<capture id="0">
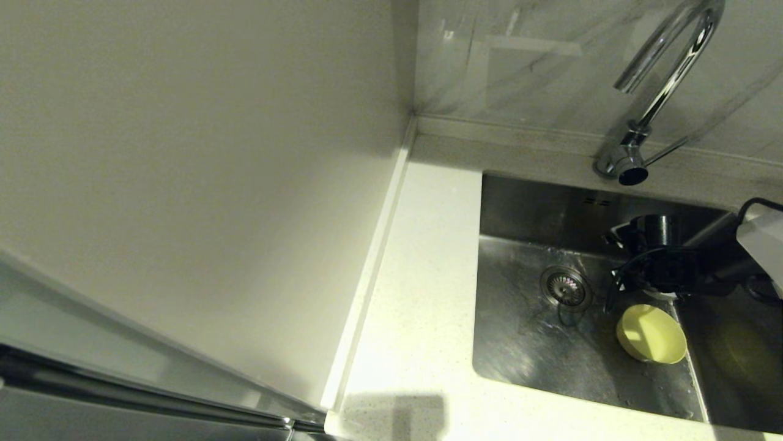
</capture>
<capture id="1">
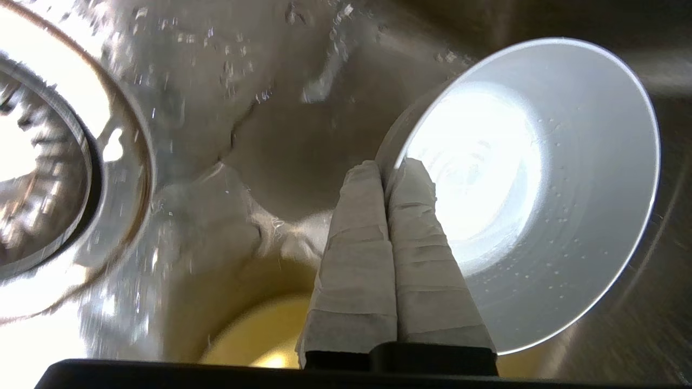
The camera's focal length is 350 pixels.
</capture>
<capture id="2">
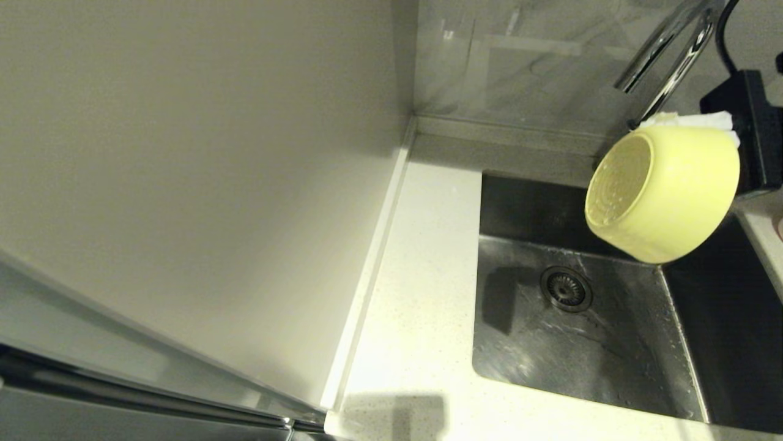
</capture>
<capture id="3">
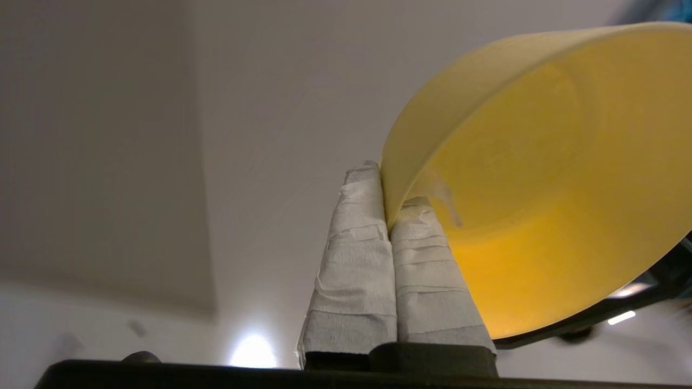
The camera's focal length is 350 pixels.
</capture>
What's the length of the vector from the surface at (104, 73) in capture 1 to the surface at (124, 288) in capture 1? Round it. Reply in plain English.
They're about 0.09 m apart.

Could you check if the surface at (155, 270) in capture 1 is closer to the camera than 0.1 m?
No.

